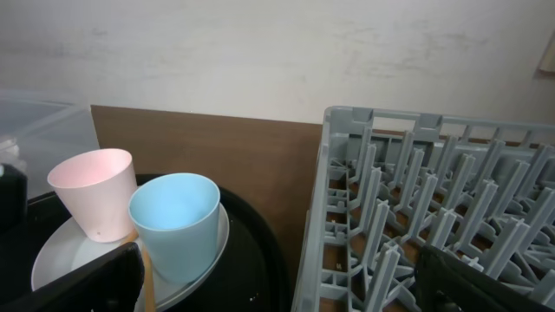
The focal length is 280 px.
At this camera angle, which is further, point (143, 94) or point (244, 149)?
point (143, 94)

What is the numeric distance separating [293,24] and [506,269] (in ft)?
1.605

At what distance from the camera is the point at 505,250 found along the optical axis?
0.262 meters

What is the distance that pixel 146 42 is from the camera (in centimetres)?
60.9

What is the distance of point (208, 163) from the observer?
47.6 cm

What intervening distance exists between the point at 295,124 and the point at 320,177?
1.227 ft

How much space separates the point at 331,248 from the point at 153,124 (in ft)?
1.581

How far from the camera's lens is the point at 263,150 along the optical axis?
51.8 centimetres

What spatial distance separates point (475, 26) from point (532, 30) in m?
0.089

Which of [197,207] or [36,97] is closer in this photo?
[197,207]

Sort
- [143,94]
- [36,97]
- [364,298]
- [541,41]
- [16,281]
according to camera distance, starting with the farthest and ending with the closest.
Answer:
[36,97] → [143,94] → [541,41] → [16,281] → [364,298]

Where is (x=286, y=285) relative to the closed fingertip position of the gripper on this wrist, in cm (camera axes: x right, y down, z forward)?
(1.1, 8.2, 15.7)

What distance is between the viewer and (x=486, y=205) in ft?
0.932

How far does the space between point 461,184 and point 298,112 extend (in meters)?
0.359

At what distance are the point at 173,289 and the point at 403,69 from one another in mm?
531

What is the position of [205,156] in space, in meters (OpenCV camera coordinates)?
(-0.123, 0.002, 0.497)

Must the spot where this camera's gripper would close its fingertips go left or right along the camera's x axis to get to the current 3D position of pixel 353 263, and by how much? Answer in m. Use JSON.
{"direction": "right", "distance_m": 0.077}

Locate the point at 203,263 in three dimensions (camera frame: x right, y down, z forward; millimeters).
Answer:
(-63, 96, 249)

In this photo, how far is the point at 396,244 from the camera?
0.296 meters

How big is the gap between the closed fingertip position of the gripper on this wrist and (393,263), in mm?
134

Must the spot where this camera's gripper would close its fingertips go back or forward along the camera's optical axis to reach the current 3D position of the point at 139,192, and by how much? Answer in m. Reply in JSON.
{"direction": "forward", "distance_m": 0.154}

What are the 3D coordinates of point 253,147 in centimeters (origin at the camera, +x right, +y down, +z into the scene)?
(-4.0, -1.4, 52.8)

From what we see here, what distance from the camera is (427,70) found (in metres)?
0.534

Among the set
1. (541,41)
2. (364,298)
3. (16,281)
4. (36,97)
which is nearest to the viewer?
(364,298)

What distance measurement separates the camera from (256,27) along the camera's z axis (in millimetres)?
554

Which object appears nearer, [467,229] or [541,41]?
[467,229]

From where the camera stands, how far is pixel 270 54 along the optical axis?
57.3 centimetres
